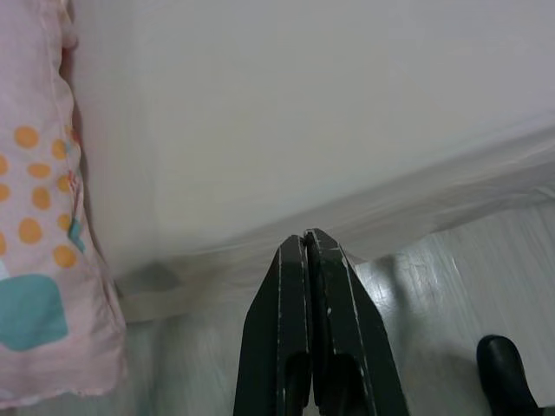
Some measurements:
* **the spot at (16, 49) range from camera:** 290 millimeters.
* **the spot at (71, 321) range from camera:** 249 millimeters.
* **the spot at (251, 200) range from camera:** 293 millimeters.
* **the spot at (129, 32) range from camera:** 349 millimeters.
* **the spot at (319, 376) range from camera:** 71 millimeters.
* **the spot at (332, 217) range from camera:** 298 millimeters.
